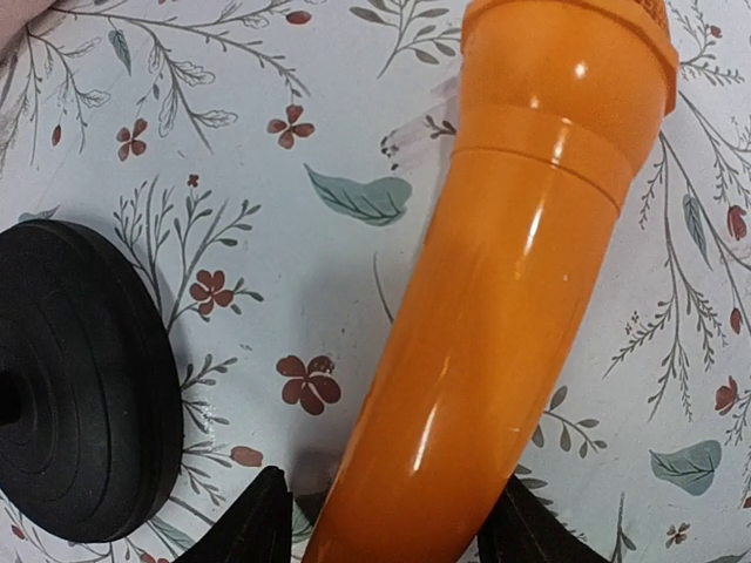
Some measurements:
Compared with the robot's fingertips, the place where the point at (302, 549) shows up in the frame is lower.
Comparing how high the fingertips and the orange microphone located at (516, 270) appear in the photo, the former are lower.
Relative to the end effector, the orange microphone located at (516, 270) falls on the right.
